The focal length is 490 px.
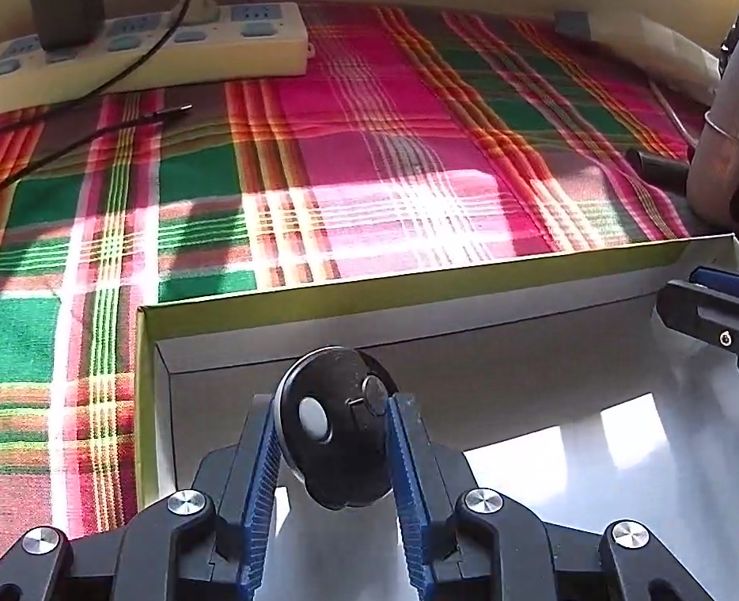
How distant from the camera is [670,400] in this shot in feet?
0.532

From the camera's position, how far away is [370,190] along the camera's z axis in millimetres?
210

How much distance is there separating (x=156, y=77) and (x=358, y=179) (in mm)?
146

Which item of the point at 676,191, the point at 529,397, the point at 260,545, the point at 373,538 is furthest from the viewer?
the point at 676,191

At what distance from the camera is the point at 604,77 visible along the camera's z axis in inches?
13.99

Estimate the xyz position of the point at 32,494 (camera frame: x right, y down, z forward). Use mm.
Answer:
(-100, 60, 112)

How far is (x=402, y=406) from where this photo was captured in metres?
0.111

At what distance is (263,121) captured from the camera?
9.27 inches

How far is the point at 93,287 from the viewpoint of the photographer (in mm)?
160

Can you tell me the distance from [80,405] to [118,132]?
0.156 meters

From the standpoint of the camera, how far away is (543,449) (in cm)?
14.5

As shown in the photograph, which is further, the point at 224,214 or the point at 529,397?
the point at 224,214

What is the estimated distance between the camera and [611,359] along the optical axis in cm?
17.0

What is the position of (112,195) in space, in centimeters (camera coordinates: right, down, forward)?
(-11.3, -4.6, 19.0)

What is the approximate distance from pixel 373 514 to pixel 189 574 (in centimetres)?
7.3

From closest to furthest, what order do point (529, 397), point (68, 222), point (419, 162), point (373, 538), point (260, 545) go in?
point (260, 545) < point (373, 538) < point (529, 397) < point (68, 222) < point (419, 162)

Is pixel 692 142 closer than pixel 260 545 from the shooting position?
No

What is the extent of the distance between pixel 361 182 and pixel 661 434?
0.163 m

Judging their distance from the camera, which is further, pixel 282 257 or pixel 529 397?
pixel 282 257

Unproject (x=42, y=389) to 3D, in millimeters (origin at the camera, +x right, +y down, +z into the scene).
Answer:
(-107, 31, 132)

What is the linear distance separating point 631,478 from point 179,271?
0.583 feet

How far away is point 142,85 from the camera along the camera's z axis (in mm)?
247

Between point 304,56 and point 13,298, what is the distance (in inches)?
8.24
